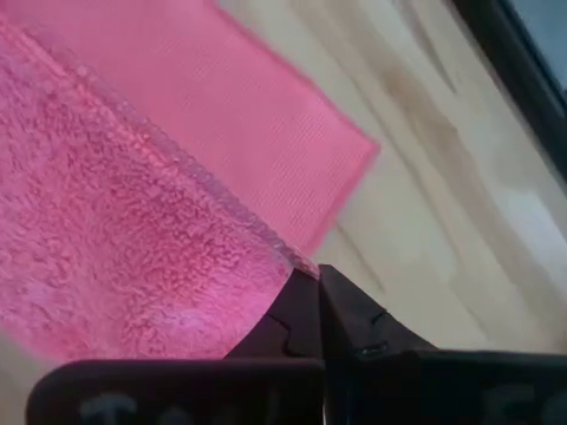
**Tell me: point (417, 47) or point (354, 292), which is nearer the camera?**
Point (354, 292).

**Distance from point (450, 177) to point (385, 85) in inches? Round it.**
3 in.

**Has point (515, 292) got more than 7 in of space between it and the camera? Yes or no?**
Yes.

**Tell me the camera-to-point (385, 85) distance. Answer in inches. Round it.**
9 in.

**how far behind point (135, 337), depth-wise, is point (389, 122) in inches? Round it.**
3 in.

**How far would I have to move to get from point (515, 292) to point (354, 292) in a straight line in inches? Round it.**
8 in.

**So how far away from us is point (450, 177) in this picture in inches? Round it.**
9 in.

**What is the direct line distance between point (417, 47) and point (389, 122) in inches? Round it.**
2 in.

